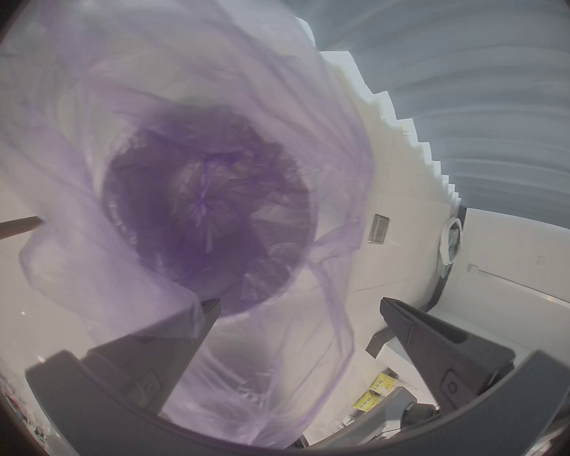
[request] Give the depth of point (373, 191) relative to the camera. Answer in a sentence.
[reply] Point (373, 191) sits 0.568 meters from the camera.
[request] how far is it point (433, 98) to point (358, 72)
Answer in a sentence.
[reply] Taking depth into account, point (433, 98) and point (358, 72) are 0.265 meters apart.
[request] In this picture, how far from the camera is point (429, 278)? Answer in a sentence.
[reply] Point (429, 278) has a depth from the camera of 1.185 meters.
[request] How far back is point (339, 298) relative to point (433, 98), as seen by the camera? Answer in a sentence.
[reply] Behind point (433, 98), at a greater camera distance, sits point (339, 298), by 0.301 meters.
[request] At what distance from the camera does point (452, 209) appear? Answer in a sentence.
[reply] The camera is separated from point (452, 209) by 1.120 meters.
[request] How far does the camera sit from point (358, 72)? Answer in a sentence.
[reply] The camera's distance to point (358, 72) comes out to 0.413 meters.
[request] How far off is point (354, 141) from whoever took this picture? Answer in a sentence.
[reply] The camera is separated from point (354, 141) by 0.476 meters.
